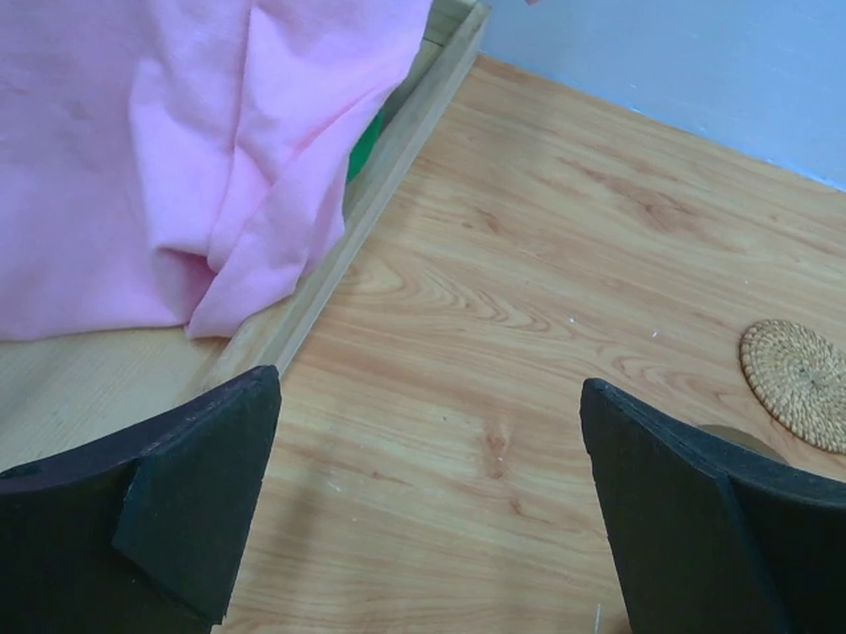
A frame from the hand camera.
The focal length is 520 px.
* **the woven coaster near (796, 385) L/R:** Right
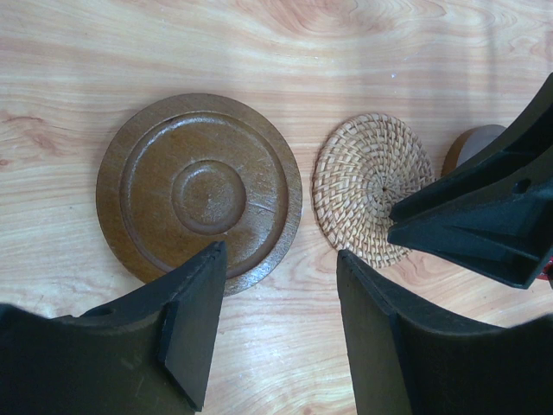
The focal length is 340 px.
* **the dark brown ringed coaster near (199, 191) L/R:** Left
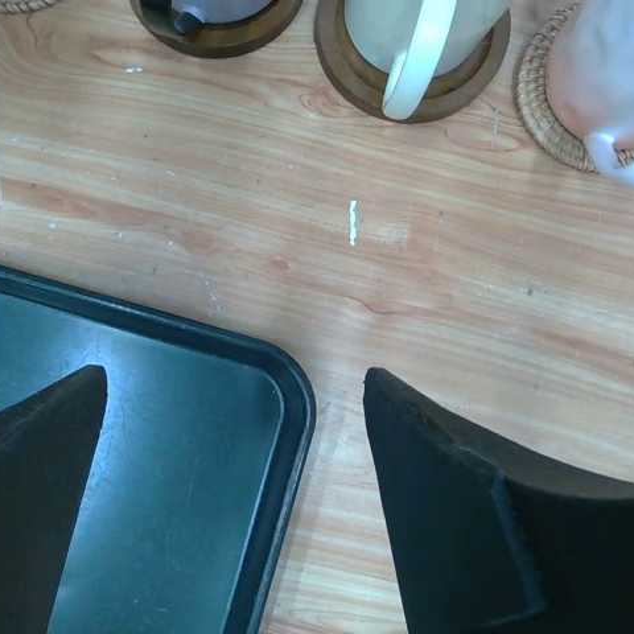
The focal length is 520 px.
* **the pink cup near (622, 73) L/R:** Right
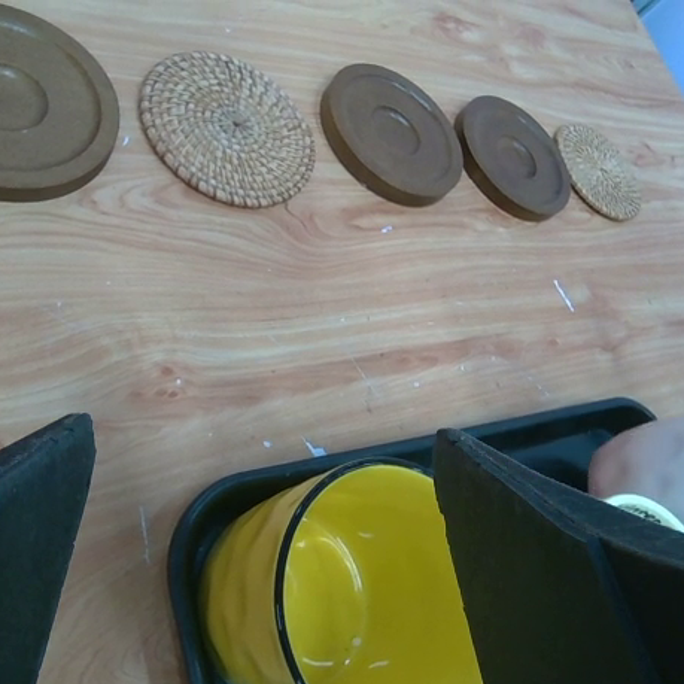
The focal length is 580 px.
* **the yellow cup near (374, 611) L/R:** Right
